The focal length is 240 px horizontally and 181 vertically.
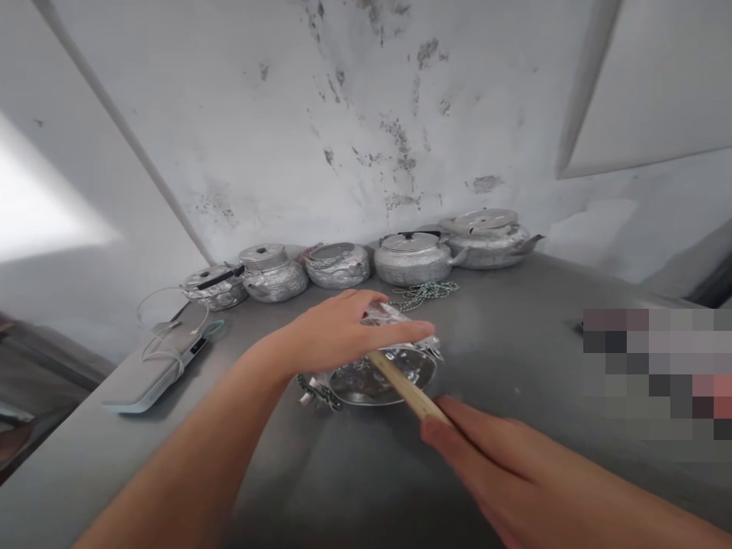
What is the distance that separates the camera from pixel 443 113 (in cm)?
46.0

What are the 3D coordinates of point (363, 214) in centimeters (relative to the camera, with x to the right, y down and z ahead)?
(-0.8, -18.6, 56.2)

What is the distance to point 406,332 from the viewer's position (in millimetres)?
195

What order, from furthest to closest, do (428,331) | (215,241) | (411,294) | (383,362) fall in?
(215,241) > (411,294) > (383,362) > (428,331)

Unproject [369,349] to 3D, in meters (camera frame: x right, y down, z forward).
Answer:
(0.001, 0.075, 0.181)

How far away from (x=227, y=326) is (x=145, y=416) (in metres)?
0.213

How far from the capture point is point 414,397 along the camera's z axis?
21.1 centimetres

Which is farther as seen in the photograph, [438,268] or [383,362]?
[438,268]

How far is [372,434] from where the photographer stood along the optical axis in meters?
0.244

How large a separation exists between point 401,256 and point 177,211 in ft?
1.728

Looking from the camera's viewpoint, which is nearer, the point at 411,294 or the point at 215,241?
the point at 411,294

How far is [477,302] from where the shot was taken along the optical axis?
427 millimetres

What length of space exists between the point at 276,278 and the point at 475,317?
36.1 centimetres

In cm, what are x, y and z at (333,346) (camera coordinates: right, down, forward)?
(-2.5, 7.1, 17.4)

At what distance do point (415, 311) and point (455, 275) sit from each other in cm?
15.8

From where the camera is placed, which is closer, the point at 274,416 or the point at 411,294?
the point at 274,416

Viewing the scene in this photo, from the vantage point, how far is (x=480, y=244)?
47.9cm

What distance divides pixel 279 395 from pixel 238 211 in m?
0.521

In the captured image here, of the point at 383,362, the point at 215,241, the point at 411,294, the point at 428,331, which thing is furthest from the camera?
the point at 215,241

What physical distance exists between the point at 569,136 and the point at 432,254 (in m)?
0.384

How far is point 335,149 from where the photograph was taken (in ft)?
1.528

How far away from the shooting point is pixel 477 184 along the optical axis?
56.0 centimetres

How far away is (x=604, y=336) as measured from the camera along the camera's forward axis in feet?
1.312
